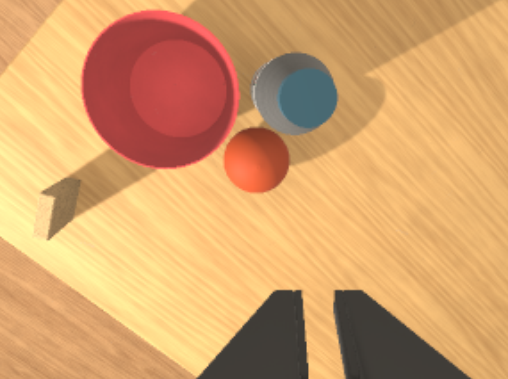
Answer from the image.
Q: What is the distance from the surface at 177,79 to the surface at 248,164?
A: 10.2 cm
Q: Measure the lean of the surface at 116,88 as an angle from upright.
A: 10°
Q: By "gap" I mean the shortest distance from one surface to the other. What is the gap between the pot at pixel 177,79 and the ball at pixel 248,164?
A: 1.1 cm
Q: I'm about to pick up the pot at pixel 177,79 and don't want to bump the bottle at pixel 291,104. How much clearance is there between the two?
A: 1.0 cm
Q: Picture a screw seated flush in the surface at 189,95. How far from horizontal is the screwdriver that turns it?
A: 90°
